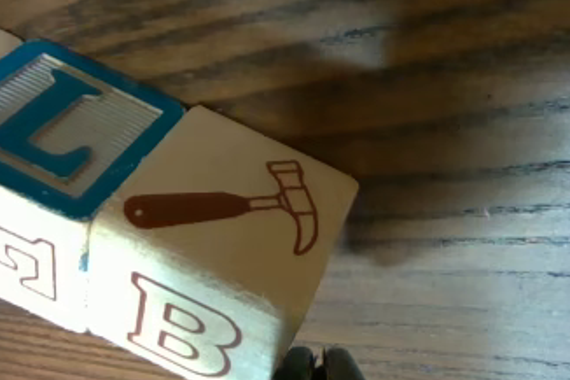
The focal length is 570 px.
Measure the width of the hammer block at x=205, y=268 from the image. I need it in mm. 31 mm.
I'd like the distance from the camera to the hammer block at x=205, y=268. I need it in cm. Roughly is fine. 7 cm.
